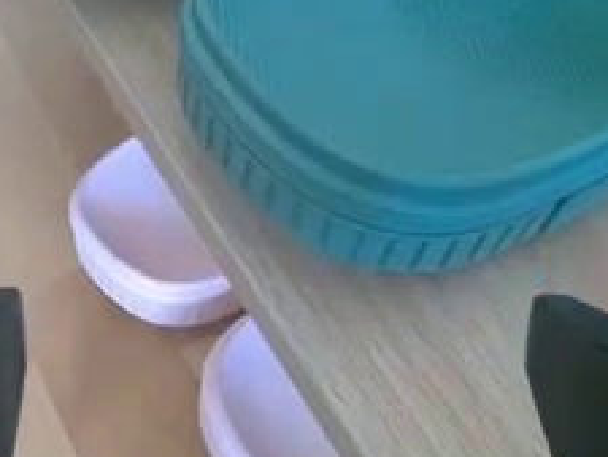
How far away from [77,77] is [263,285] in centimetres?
25.0

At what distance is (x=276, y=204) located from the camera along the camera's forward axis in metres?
0.147

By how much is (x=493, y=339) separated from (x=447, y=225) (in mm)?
25

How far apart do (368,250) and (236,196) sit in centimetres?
3.2

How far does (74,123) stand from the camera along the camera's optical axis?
1.185 ft

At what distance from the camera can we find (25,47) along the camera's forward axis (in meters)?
0.381

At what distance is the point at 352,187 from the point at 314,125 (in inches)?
0.51

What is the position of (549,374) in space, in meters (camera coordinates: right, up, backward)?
(0.028, -0.017, -0.106)

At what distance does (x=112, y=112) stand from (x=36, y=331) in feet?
0.343

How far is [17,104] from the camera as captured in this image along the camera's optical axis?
36.4 cm

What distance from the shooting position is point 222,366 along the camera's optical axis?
28.4 centimetres

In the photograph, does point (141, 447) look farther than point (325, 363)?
Yes

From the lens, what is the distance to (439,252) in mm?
147

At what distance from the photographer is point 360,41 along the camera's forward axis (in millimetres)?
160

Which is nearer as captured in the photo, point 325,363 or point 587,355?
point 587,355

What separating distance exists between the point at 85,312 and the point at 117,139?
8.0cm

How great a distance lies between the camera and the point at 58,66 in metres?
0.377

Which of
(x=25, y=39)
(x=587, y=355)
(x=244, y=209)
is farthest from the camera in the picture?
(x=25, y=39)

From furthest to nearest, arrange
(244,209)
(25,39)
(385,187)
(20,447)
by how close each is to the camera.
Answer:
(25,39) → (20,447) → (244,209) → (385,187)

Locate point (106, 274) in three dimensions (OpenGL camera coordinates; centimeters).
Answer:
(-6.9, -1.6, -30.3)

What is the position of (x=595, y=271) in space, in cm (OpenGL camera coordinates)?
(5.1, -0.7, -16.3)

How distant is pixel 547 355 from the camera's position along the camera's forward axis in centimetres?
10.6

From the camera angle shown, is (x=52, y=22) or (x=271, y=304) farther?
(x=52, y=22)
